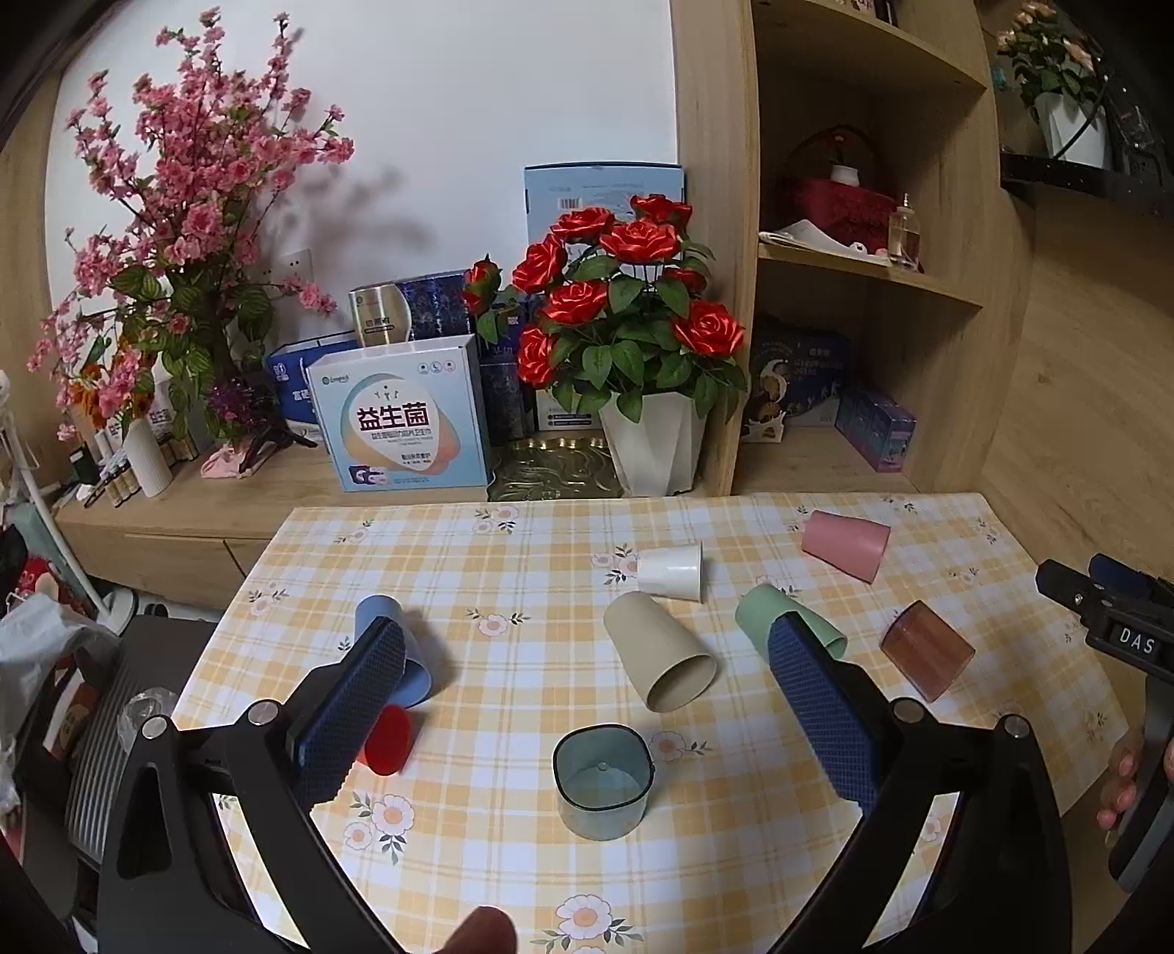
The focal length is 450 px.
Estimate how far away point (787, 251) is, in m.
0.43
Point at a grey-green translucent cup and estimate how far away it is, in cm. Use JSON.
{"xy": [601, 763], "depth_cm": 31.5}
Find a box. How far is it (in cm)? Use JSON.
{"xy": [401, 412], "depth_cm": 64.8}
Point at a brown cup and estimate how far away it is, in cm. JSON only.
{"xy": [923, 643], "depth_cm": 32.9}
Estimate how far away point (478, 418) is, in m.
0.67
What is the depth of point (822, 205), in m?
0.57
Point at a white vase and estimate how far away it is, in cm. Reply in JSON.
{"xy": [658, 452], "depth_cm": 61.2}
